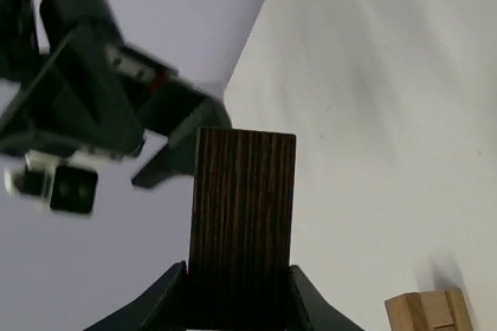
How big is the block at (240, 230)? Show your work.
True size ≈ 5.9 cm
Opposite edges: (234, 330), (247, 130)
Size in the image = √((247 − 234)² + (330 − 130)²) = 200 px
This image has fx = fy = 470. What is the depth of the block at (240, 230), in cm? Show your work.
Distance = focal length × true size ÷ size in the image = 470 × 5.9 ÷ 200 = 13.9 cm
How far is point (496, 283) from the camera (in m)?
0.364
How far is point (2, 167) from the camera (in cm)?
75.3
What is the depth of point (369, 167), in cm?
50.8
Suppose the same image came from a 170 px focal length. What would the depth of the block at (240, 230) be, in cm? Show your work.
Distance = focal length × true size ÷ size in the image = 170 × 5.9 ÷ 200 = 5.0 cm
